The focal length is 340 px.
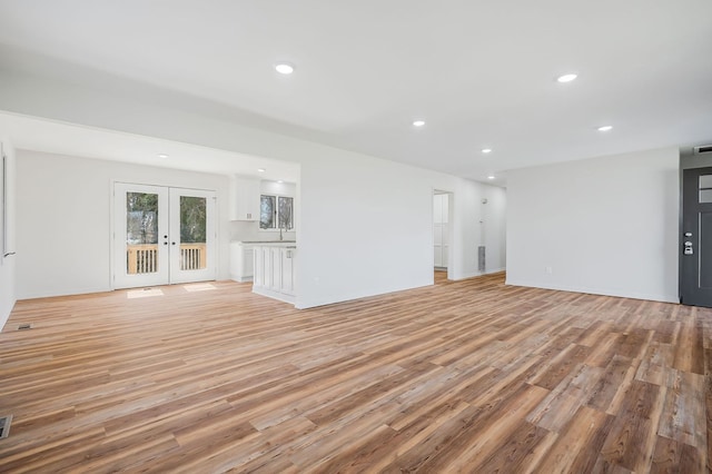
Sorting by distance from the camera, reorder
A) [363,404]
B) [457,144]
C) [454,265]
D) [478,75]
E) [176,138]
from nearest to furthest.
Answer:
[363,404] → [478,75] → [176,138] → [457,144] → [454,265]

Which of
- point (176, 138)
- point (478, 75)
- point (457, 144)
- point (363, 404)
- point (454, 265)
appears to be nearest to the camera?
point (363, 404)

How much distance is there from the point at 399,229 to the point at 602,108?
3.78m

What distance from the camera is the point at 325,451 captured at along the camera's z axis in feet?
5.98

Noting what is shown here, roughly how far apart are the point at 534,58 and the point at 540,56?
0.04m

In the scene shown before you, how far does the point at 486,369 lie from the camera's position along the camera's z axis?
288 centimetres

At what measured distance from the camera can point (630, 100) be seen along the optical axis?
356 centimetres

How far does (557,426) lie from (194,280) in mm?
7701

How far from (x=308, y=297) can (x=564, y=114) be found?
4.17 metres

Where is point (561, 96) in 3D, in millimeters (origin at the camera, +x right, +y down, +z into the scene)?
(2082, -1427, 3428)

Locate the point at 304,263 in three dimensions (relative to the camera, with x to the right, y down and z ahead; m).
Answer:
(-0.79, 0.40, 5.18)

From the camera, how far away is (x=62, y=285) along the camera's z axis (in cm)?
621

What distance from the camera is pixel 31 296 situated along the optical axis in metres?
5.90

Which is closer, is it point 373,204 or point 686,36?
point 686,36

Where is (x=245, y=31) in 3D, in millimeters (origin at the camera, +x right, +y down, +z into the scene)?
(-781, -1447, 2383)

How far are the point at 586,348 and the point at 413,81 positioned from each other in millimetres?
3147

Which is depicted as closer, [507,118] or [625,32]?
[625,32]

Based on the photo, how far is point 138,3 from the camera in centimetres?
208

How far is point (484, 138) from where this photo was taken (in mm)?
5004

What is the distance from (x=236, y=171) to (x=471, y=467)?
7.42 m

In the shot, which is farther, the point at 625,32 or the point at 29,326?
the point at 29,326

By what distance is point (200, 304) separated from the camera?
217 inches

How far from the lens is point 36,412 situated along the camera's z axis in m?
2.21
